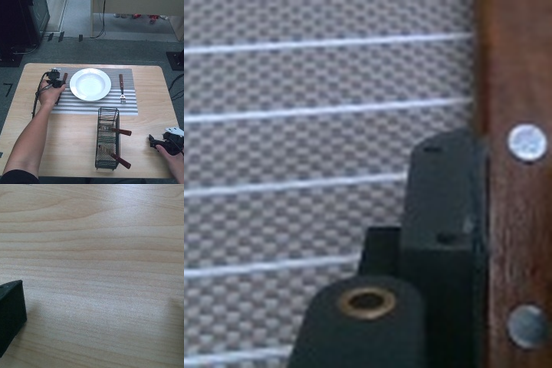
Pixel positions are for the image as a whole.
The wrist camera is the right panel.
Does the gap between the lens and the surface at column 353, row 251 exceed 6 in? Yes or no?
No
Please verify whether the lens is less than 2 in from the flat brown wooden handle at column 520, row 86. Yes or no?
No
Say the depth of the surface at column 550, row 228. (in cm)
About 9.1 cm
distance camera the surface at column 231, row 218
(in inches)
About 4.5 in
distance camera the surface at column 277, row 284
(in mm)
About 111 mm
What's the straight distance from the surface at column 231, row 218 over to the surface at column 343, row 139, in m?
About 0.022 m
